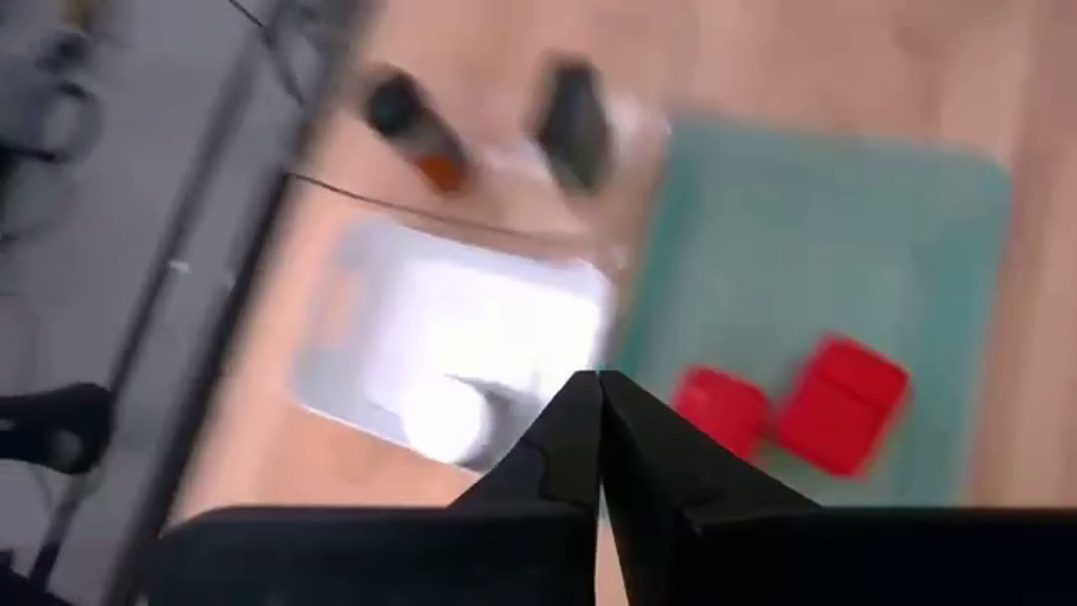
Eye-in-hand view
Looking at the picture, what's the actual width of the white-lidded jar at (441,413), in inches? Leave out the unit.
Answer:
1.9
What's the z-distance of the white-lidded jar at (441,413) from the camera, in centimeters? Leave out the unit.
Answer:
29.2
